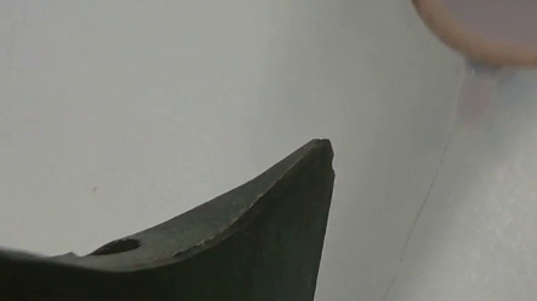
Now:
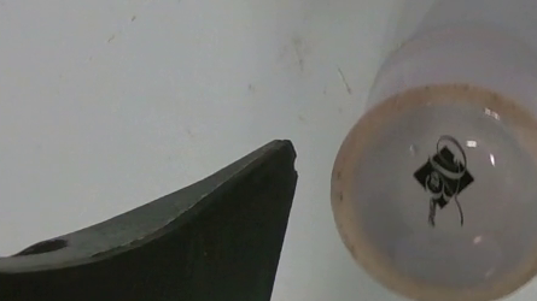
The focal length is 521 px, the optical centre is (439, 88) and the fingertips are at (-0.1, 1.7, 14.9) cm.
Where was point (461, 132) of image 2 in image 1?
out of view
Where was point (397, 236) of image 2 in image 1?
[463, 1]
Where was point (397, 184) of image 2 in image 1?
out of view
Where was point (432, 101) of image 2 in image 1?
out of view
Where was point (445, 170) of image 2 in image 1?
out of view
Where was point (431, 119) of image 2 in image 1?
out of view
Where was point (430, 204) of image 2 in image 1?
out of view
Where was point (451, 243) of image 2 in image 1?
[513, 13]
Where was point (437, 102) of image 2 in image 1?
out of view
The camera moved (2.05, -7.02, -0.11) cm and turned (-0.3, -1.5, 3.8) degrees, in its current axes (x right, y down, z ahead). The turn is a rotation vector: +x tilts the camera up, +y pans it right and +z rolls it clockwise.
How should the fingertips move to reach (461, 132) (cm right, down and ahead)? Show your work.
Match in image 1: out of view, so can't triangulate
Depth ≈ 14.3 cm
Right of the camera = (x − centre x) × depth / focal length = (461 − 439) × 14.3 / 521 = 0.6 cm
Down from the camera = (y − centre y) × depth / focal length = (132 − 88) × 14.3 / 521 = 1.2 cm
From the fingertips = (right, down, depth) − fingertips = (0.6, 1.2, 14.3) − (-0.1, 1.7, 14.9) = (0.7, -0.5, -0.6) cm
If I closed now, would that point be between the fingertips? yes
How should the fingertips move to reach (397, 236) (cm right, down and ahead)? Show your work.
Match in image 1: (463, 1)
Lens distortion: small
With the camera's turn undone = (463, 1) rotated by (0.3, 1.5, -3.8) degrees = (471, -4)
Disparity in y = -4 − 236 = -240 px
Pixels from centre = -4 − 88 = -92 px
Depth = (focal length × move down − pixels from centre × move ahead) / disparity = (521 × (-7.02) − (-92) × (-0.11)) / (-240) = (-3657.42 − 10.12) / (-240) = -3667.54 / (-240) = 15.3 cm
Right of the camera = (x − centre x) × depth / focal length = (397 − 439) × 15.3 / 521 = -1.2 cm
Down from the camera = (y − centre y) × depth / focal length = (236 − 88) × 15.3 / 521 = 4.3 cm
From the fingertips = (right, down, depth) − fingertips = (-1.2, 4.3, 15.3) − (-0.1, 1.7, 14.9) = (-1.1, 2.6, 0.4) cm
If I closed now, would that point be between the fingertips? no
